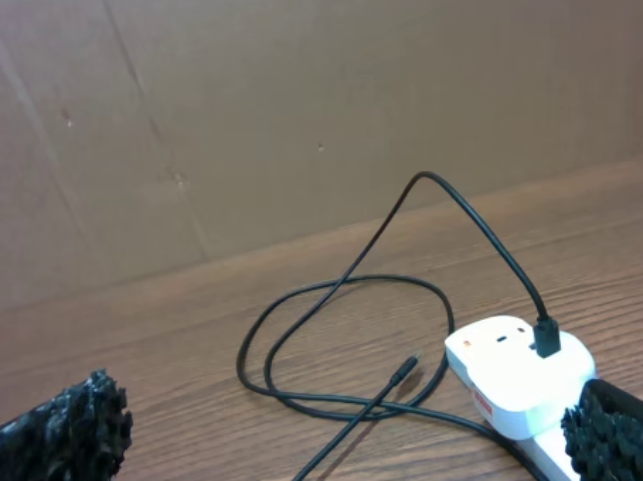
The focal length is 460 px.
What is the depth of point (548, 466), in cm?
24.9
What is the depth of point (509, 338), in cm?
28.9
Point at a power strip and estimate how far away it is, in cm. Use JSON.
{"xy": [524, 385], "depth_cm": 25.4}
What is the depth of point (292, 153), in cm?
60.2
